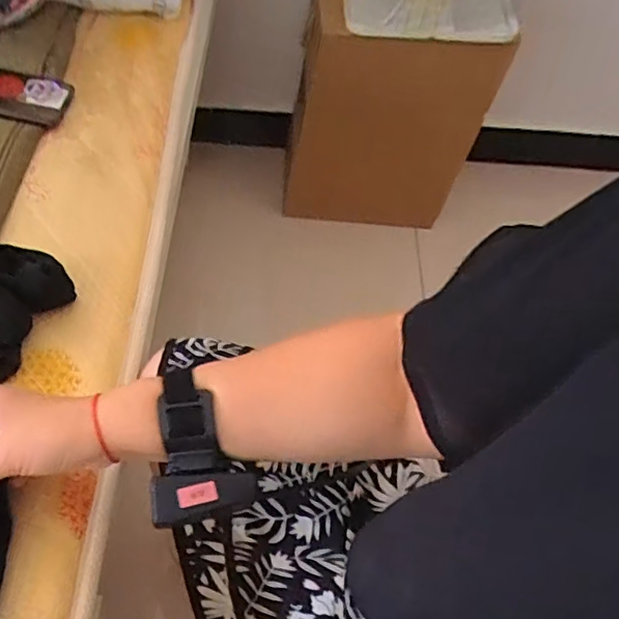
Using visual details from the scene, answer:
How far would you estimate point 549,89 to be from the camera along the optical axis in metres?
1.302

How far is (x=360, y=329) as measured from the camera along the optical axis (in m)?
0.373

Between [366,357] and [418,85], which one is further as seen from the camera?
[418,85]

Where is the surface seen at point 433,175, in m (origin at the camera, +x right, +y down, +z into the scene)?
(0.249, -0.273, 1.510)

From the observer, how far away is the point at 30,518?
1.260 ft

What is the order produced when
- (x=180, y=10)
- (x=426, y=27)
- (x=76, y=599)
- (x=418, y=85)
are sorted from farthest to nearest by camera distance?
(x=418, y=85) → (x=426, y=27) → (x=180, y=10) → (x=76, y=599)

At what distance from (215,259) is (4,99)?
0.582 meters

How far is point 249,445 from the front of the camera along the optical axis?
0.379 m

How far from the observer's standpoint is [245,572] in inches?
17.61

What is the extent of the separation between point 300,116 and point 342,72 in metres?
0.167

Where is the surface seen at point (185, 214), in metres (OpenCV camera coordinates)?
(-0.250, -0.172, 1.166)

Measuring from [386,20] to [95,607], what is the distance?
95.3cm

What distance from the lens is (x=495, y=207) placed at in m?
1.381

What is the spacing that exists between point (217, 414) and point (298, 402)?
2.02 inches

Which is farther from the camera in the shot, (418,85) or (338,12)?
(418,85)

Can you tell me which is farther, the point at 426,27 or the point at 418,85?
the point at 418,85

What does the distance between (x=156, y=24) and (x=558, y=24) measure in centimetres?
65.2

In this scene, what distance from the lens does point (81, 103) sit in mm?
695

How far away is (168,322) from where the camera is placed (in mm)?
1235

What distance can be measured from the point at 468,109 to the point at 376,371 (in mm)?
1007

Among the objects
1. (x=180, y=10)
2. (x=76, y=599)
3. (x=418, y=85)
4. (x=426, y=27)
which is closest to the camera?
(x=76, y=599)

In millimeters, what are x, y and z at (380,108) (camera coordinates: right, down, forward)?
(106, -353, 1258)

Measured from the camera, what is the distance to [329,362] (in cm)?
36.9
